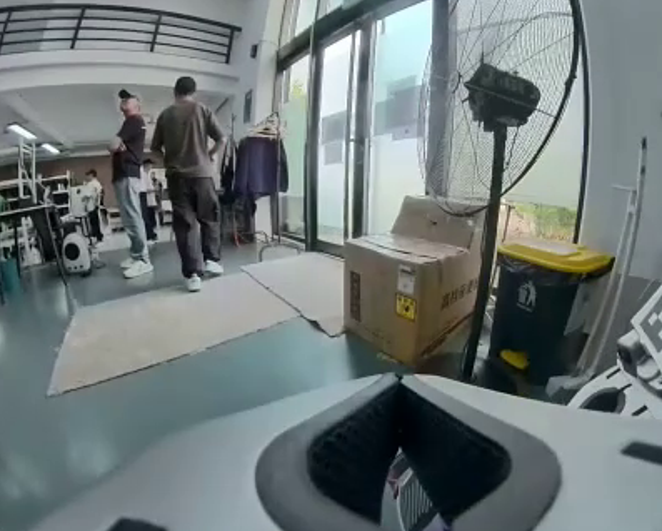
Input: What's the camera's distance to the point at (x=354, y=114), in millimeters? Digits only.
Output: 2037
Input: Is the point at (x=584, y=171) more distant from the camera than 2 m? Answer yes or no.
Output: no
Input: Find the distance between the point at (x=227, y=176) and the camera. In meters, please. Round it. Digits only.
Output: 2.99
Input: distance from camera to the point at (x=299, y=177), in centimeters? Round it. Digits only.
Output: 295
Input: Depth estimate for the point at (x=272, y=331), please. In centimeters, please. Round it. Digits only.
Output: 131
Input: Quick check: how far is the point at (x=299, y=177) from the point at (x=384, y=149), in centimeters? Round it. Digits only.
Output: 131
